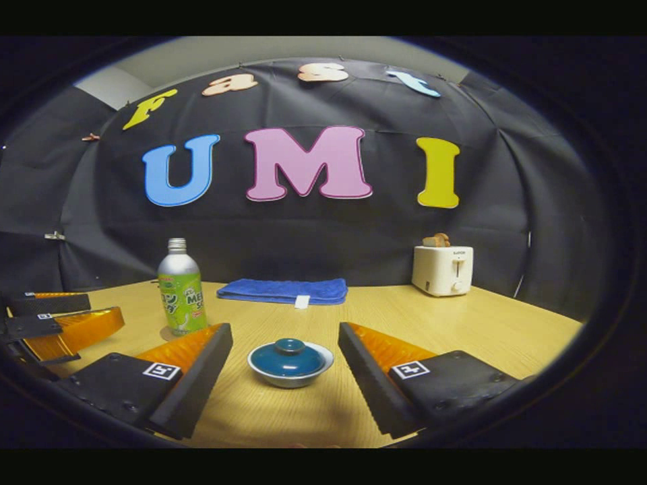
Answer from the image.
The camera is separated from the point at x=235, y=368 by 20.3 centimeters.
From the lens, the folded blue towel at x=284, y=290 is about 58.3 centimeters away.
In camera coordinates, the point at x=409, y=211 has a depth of 64.6 centimeters.
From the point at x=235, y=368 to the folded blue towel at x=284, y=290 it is 38.1 centimeters.
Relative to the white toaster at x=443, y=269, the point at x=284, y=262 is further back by 16.9 centimeters.
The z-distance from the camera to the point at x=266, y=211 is 63.3 centimeters.
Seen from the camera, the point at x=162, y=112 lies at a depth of 50.7 centimeters.
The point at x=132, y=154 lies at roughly 49.6 centimeters from the camera.
